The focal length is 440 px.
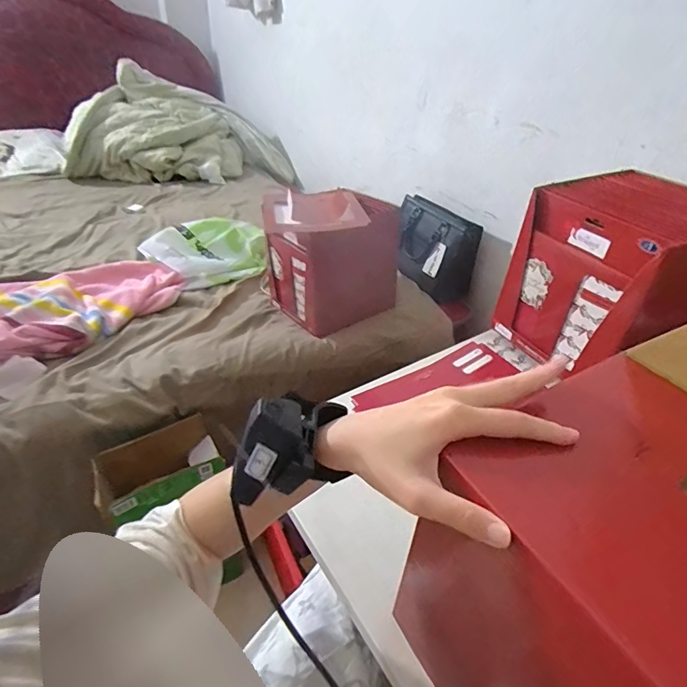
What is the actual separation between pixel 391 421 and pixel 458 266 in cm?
90.4

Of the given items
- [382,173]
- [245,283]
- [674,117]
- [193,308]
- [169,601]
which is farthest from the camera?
[382,173]

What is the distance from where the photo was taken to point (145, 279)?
1.064 m

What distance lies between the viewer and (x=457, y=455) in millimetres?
287

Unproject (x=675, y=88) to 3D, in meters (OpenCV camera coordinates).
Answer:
(0.540, -0.415, 0.713)

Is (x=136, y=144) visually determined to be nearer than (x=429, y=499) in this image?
No

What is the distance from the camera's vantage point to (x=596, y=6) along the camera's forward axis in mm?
797

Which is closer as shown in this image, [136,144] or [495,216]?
[495,216]

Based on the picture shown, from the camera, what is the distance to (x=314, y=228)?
2.703 feet

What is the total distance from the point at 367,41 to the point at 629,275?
1.158 m

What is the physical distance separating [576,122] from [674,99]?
0.173 meters

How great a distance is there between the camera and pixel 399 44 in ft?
3.880

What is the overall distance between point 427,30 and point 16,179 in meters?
1.601

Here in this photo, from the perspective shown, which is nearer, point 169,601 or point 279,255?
point 169,601

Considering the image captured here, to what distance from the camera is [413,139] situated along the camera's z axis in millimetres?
1242

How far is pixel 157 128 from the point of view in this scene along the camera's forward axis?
64.98 inches

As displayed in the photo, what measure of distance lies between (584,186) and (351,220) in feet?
1.276

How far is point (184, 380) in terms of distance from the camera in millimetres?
798

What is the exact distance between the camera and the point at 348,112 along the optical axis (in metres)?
1.538

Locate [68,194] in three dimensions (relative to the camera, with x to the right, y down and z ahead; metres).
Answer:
(-1.005, -0.543, 1.601)

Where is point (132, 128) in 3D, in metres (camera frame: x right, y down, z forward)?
(-0.788, -0.800, 1.633)

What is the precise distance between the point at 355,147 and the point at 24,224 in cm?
112.8

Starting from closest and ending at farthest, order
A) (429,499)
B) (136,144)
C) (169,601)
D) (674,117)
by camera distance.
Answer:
(429,499)
(169,601)
(674,117)
(136,144)
